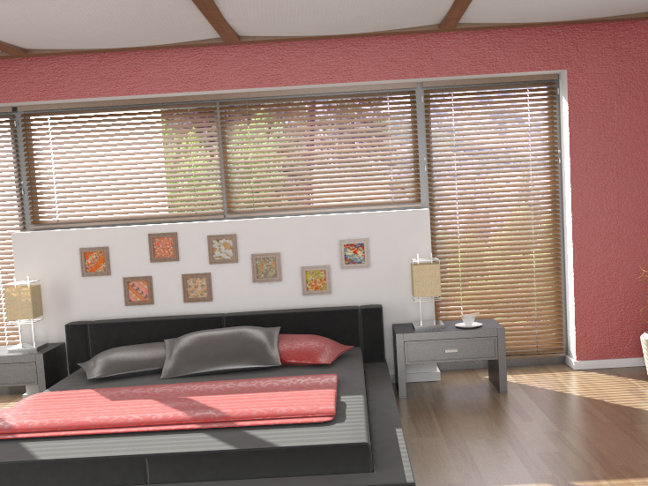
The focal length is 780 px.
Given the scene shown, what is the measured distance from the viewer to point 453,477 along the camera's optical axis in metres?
3.54

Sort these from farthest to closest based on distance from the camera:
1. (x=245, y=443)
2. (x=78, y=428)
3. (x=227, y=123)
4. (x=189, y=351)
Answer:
(x=227, y=123), (x=189, y=351), (x=78, y=428), (x=245, y=443)

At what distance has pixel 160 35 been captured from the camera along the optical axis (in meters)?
4.76

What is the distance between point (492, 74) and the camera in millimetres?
5435

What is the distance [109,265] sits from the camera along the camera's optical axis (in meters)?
5.46

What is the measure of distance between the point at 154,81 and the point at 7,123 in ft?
3.91

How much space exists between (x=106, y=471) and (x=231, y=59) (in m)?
3.17

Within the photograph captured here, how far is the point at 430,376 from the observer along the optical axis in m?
5.42

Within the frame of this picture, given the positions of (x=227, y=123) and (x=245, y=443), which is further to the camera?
(x=227, y=123)

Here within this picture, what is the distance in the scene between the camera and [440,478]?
354cm

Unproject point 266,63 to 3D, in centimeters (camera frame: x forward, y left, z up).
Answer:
(545, 39, 123)

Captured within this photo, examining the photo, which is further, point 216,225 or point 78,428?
point 216,225

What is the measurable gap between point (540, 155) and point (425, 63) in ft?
3.49

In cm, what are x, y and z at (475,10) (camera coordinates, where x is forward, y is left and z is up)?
(464, -89, 137)

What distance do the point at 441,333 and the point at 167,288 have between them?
1924 mm

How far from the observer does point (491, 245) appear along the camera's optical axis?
18.5ft

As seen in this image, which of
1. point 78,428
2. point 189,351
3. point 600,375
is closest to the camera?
point 78,428

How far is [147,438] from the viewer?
3403 millimetres

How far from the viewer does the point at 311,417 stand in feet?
11.5

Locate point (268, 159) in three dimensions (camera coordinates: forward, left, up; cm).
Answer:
(568, 40, 60)

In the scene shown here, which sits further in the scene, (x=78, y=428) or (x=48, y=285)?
(x=48, y=285)

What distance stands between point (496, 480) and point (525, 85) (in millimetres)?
3108

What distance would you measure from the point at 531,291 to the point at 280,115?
221cm
